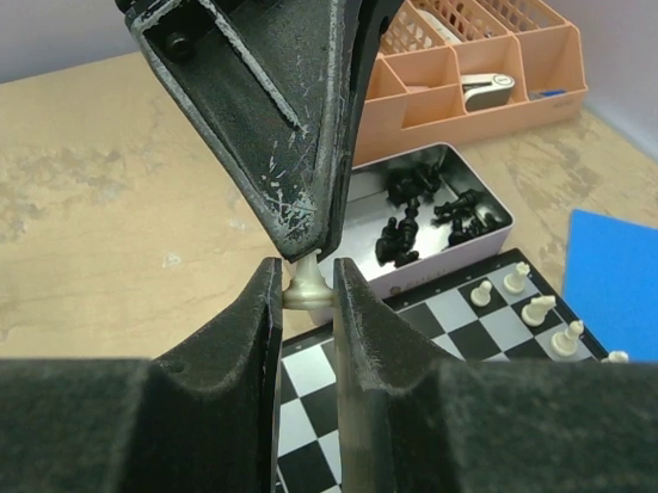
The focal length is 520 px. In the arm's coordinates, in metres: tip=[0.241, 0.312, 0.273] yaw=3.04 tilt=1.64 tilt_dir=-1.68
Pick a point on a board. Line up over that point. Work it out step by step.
Board: pixel (467, 332)
Going straight down, the gripper lands at: (308, 267)
Gap right in the picture ≈ 0.130 m
Gap up in the picture ≈ 0.118 m, ignoring height (the point only appears below the landing spot because of the viewpoint)
Picture right, in the arm's axes = (cos(yaw), sin(yaw)) = (cos(3.04), sin(3.04)) = (-0.995, 0.101)
Picture up, in the arm's axes = (-sin(yaw), cos(yaw)) = (-0.101, -0.995)
Move = gap right × picture right + gap up × picture up = 0.130 × (-0.995, 0.101) + 0.118 × (-0.101, -0.995) = (-0.141, -0.104) m
New position = tip + move = (0.241, 0.312) + (-0.141, -0.104) = (0.100, 0.208) m
Length of the move = √((-0.141)² + (-0.104)²) = 0.175 m
Lined up to begin with (within 0.02 m)? 0.175 ≥ 0.02, so no
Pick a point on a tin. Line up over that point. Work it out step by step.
Tin: pixel (503, 210)
Going straight down, the gripper lands at: (308, 267)
Gap right in the picture ≈ 0.175 m
Gap up in the picture ≈ 0.221 m
Picture right, in the arm's axes = (cos(yaw), sin(yaw)) = (cos(3.04), sin(3.04)) = (-0.995, 0.101)
Picture up, in the arm's axes = (-sin(yaw), cos(yaw)) = (-0.101, -0.995)
Move = gap right × picture right + gap up × picture up = 0.175 × (-0.995, 0.101) + 0.221 × (-0.101, -0.995) = (-0.196, -0.202) m
New position = tip + move = (0.241, 0.312) + (-0.196, -0.202) = (0.045, 0.110) m
Length of the move = √((-0.196)² + (-0.202)²) = 0.281 m
Lined up to begin with (within 0.02 m)? 0.281 ≥ 0.02, so no
